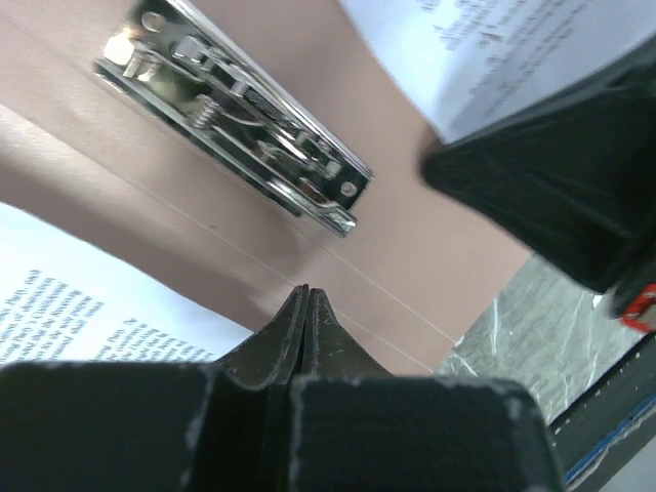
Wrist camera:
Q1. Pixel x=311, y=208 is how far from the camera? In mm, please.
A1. Roughly 159 mm.

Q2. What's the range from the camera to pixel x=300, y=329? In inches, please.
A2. Somewhere near 4.0 in.

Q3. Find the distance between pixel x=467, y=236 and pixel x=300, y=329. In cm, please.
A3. About 12.3 cm, straight-line.

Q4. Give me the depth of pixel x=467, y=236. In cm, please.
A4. Its depth is about 19.5 cm.

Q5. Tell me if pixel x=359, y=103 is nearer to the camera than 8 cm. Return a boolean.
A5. false

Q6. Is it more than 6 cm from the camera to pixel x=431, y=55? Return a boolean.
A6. true

